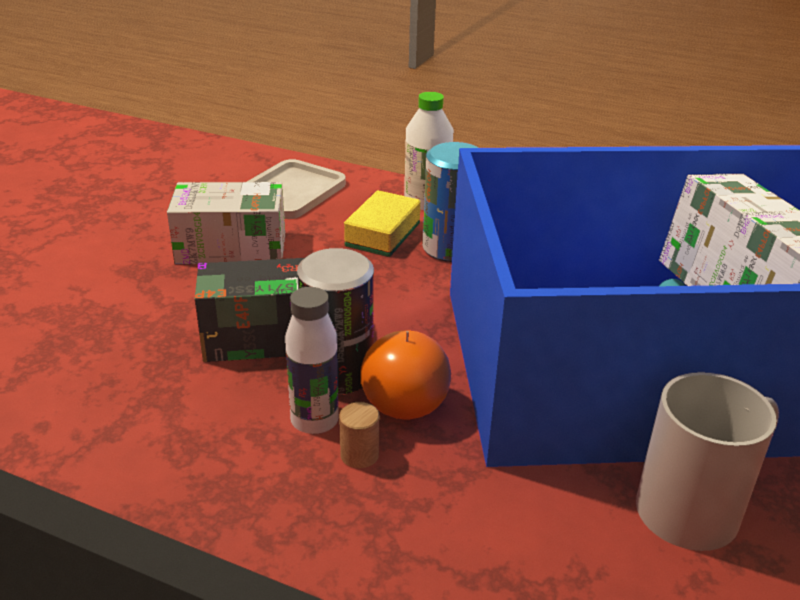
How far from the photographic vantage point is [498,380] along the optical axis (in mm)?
663

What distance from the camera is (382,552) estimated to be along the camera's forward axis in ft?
2.095

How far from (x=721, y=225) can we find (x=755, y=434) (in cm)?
22.3

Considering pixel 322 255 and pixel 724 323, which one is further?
pixel 322 255

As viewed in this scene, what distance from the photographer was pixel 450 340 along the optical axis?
86.0cm

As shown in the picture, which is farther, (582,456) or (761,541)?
(582,456)

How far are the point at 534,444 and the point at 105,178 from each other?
723 millimetres

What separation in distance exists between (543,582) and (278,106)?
8.965ft

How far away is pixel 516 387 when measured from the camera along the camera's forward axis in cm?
66.8

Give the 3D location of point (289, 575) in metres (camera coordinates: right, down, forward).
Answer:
(-0.080, 0.198, 0.619)

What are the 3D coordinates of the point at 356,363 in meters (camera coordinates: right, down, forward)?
(-0.039, 0.057, 0.766)

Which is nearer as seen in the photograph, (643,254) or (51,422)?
(51,422)

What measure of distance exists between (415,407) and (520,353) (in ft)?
0.393

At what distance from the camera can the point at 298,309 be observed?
680 millimetres

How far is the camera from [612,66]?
11.772 ft

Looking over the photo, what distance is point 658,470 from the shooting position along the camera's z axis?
0.635 m

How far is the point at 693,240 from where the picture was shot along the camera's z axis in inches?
32.27
